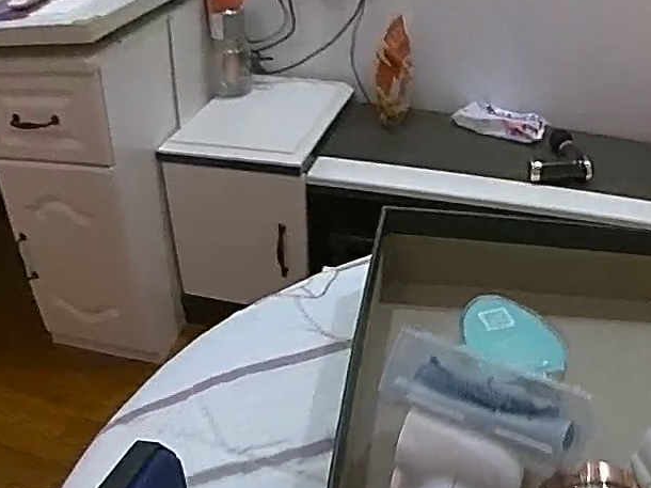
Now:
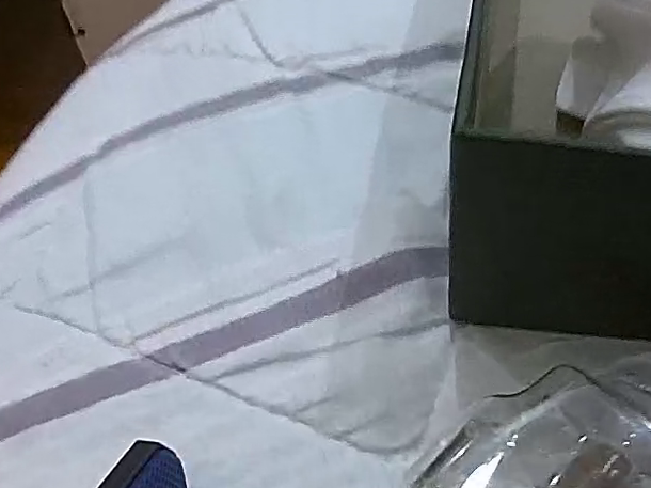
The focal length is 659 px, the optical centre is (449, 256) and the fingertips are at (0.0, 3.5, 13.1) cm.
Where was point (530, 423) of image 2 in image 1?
out of view
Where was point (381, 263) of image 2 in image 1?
out of view
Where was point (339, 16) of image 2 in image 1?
[265, 414]
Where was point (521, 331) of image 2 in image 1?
out of view
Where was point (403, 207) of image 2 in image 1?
out of view
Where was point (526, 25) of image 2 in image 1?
[380, 422]
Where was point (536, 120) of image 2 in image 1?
out of view
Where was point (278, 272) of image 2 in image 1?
out of view
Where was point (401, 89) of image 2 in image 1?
[303, 472]
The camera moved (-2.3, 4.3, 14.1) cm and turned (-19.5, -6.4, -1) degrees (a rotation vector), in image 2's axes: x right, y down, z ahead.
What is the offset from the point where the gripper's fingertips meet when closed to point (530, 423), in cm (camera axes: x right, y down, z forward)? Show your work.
Same point in image 1: out of view, so can't triangulate
Estimated depth ≈ 12.0 cm
Right of the camera = (x − centre x) × depth ÷ focal length = (530 − 449) × 12.0 ÷ 659 = 1.5 cm
Down from the camera = (y − centre y) × depth ÷ focal length = (423 − 256) × 12.0 ÷ 659 = 3.0 cm
From the fingertips = (right, down, depth) − fingertips = (1.5, 3.0, 12.0) − (0.0, 3.5, 13.1) = (1.5, -0.5, -1.1) cm
Between the fingers? yes
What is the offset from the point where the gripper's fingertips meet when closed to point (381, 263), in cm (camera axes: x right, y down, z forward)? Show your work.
Same point in image 1: out of view, so can't triangulate
Estimated depth ≈ 14.4 cm
Right of the camera = (x − centre x) × depth ÷ focal length = (381 − 449) × 14.4 ÷ 659 = -1.5 cm
Down from the camera = (y − centre y) × depth ÷ focal length = (263 − 256) × 14.4 ÷ 659 = 0.2 cm
From the fingertips = (right, down, depth) − fingertips = (-1.5, 0.2, 14.4) − (0.0, 3.5, 13.1) = (-1.5, -3.3, 1.3) cm
Between the fingers? no
